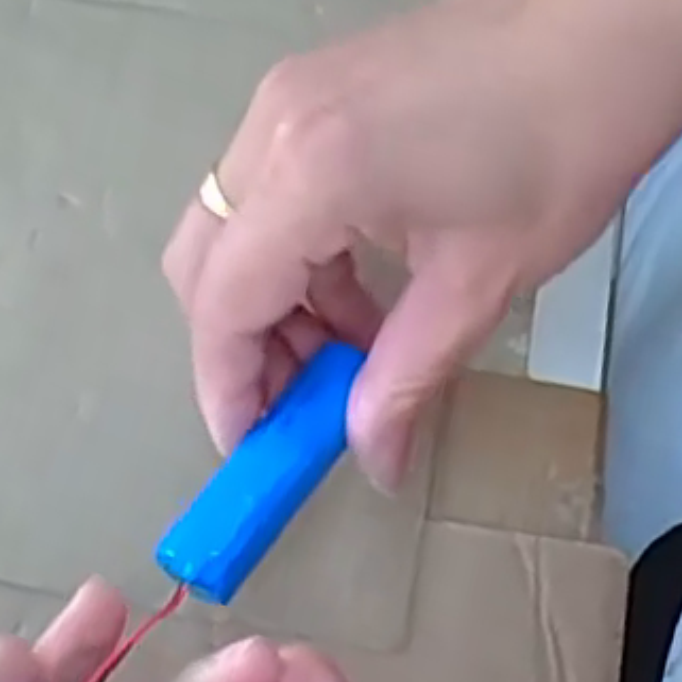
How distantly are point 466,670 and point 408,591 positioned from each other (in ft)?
0.085

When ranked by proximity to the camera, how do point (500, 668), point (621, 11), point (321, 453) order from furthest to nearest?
point (500, 668), point (321, 453), point (621, 11)

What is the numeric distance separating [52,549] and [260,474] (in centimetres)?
8.0

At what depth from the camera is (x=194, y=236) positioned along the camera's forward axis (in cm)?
29.5

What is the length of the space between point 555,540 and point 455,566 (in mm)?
29

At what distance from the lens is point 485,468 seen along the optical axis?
1.143 ft

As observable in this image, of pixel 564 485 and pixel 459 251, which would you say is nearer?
pixel 459 251

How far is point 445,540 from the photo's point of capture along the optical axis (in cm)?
34.4

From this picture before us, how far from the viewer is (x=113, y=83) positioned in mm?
364

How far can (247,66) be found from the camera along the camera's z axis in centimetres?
36.6

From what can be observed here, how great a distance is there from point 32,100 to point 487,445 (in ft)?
0.558

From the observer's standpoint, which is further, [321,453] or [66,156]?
[66,156]

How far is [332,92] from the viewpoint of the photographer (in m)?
0.258

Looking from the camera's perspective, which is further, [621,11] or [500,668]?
[500,668]

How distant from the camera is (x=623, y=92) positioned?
9.93 inches

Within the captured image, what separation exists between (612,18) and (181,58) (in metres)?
0.156

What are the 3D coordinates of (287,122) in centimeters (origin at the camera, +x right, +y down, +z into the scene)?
(-1.1, -4.6, 25.6)

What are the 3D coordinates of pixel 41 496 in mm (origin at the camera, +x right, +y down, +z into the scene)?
(-84, 43, 341)

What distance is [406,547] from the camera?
34.3 cm

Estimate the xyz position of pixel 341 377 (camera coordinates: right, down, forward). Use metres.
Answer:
(0.000, 0.009, 0.308)

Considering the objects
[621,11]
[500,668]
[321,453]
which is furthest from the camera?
[500,668]

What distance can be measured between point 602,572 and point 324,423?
3.95 inches

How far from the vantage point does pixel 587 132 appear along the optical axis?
25.3 cm
